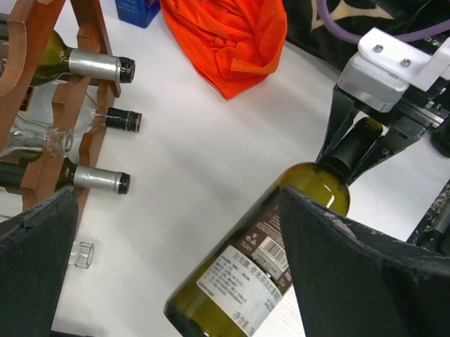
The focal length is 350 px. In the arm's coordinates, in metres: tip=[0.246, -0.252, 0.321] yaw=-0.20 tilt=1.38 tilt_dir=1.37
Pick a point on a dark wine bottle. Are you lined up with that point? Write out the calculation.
Dark wine bottle: pixel (77, 175)
Going straight down, the gripper lands at: (181, 288)
Gap right in the image ~ -0.129 m
Gap up in the image ~ 0.130 m
Image right, in the arm's axes = (cos(yaw), sin(yaw)) = (cos(-0.20), sin(-0.20)) = (0.980, -0.199)
Image up, in the arm's axes = (-sin(yaw), cos(yaw)) = (0.199, 0.980)
Move = gap right * image right + gap up * image up = -0.129 * (0.980, -0.199) + 0.130 * (0.199, 0.980) = (-0.101, 0.153) m
New position = tip + move = (0.246, -0.252) + (-0.101, 0.153) = (0.145, -0.099) m
Distance to move = sqrt((-0.101)**2 + 0.153**2) = 0.183 m
Lined up (within 0.02 m)? 0.183 >= 0.02, so no
